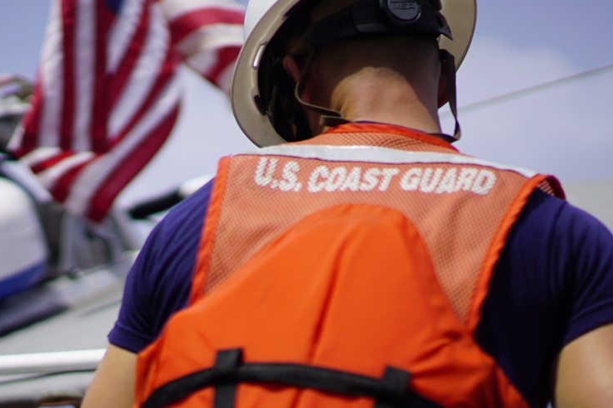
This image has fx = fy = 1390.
I need the actual distance from the t-shirt sleeve at pixel 160,274 to the helmet ratchet adjuster at pixel 380,19, not the on-screen one. Measure in m. Round it. Leave out the unit.
0.4
